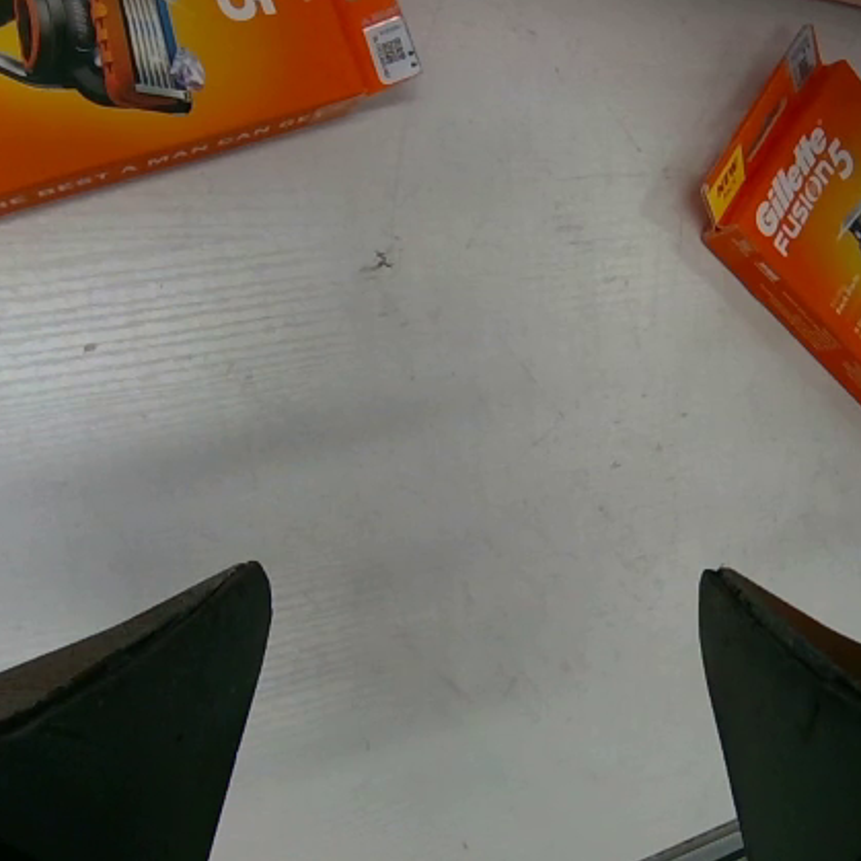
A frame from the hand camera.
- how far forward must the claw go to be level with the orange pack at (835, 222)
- The along-axis distance from the fingertips to the orange pack at (835, 222) works out to 246 mm.
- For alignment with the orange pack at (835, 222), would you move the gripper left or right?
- To reach the orange pack at (835, 222), the hand has to go right.
